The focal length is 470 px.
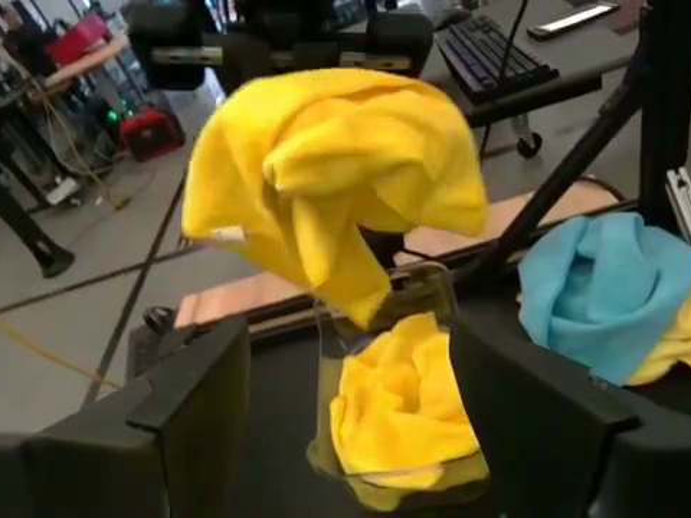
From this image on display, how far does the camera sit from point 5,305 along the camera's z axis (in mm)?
3067

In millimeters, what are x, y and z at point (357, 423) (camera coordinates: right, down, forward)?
(12, 168, 476)

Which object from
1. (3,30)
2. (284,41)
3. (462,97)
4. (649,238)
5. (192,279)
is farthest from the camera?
(3,30)

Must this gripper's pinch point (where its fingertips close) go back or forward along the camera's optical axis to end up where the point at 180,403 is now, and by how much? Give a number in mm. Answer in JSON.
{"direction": "back", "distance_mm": 47}

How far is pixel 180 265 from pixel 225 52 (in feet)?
8.552

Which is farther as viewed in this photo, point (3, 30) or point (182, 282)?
point (3, 30)

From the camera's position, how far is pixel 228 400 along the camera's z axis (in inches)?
3.25

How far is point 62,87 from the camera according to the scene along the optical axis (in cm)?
406.9

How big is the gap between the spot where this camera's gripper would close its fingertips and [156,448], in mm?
61

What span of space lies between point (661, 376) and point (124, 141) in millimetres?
4628

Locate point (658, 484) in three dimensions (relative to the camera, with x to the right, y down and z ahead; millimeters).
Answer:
(35, 25, 54)

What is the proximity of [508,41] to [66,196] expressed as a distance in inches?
167.07

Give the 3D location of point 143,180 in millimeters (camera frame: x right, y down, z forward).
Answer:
(-1796, -696, 4019)

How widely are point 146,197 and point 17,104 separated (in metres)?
1.397

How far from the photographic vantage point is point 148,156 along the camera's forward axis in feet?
14.302

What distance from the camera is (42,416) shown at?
6.782 feet

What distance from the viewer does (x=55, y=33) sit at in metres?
4.049

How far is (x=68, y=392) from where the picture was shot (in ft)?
7.031

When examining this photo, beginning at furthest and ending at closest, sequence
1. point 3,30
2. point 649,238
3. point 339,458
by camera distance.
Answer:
point 3,30 → point 649,238 → point 339,458

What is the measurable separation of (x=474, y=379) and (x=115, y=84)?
5.132 metres

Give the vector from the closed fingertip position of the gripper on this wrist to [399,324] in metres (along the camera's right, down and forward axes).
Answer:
(0.056, 0.051, 0.404)

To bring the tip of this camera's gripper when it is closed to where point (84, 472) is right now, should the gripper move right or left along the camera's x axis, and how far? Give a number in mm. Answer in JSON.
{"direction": "left", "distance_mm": 25}

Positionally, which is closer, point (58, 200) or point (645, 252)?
point (645, 252)

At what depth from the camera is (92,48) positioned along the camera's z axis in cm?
418.7

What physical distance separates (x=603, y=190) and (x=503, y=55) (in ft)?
1.412

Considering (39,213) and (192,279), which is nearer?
(192,279)

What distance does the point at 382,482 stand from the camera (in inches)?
16.64
